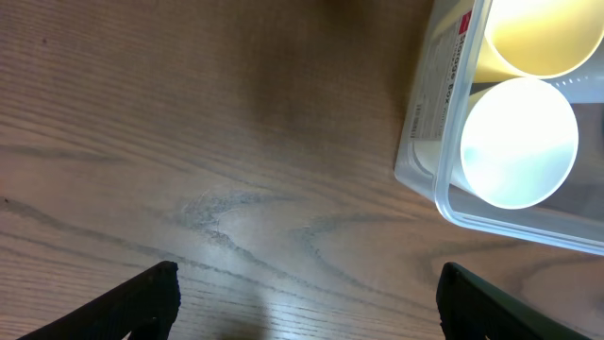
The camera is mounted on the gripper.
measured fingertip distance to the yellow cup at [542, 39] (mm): 220
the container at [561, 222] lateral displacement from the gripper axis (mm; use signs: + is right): 246
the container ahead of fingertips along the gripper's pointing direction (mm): 171
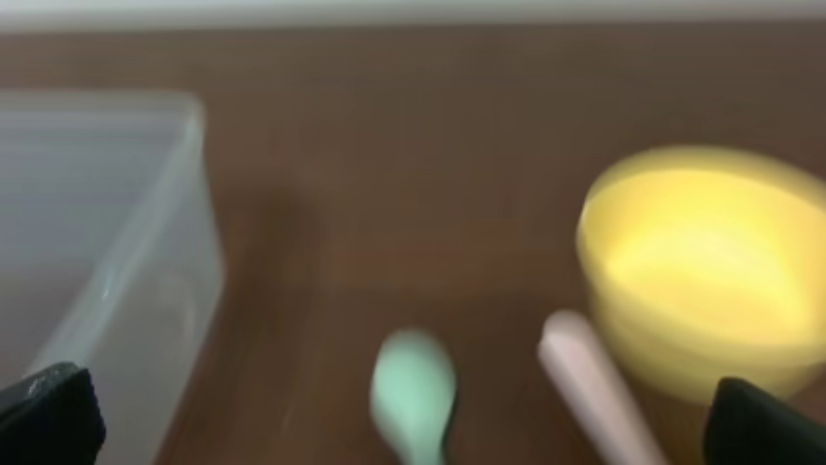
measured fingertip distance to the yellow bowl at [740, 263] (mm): 281
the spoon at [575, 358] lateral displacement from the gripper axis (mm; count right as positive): 78
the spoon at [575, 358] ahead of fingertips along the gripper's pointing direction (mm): 148
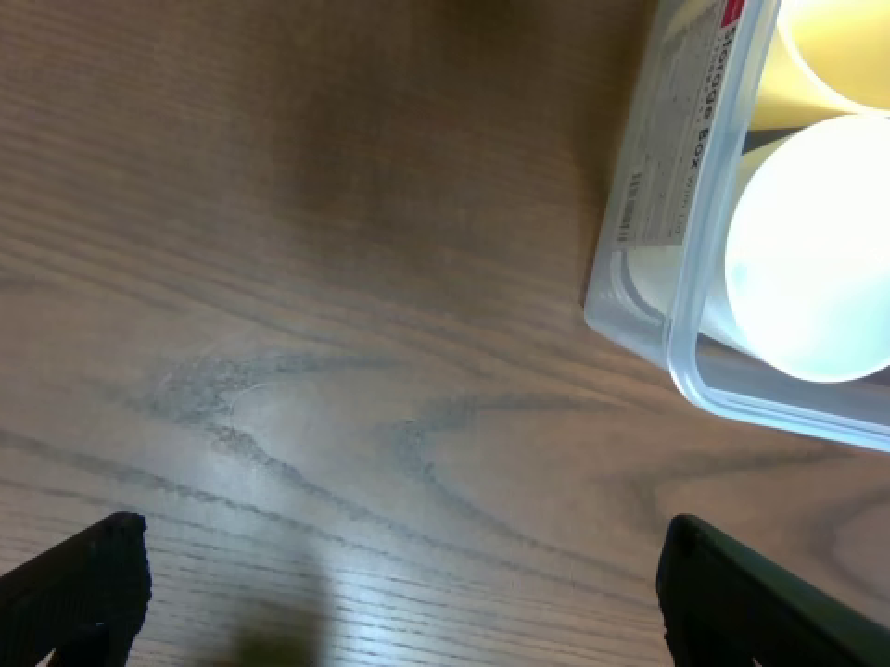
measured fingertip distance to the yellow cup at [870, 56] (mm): 219
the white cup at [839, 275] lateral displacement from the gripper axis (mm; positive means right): 136
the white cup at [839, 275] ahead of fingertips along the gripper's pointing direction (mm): 103
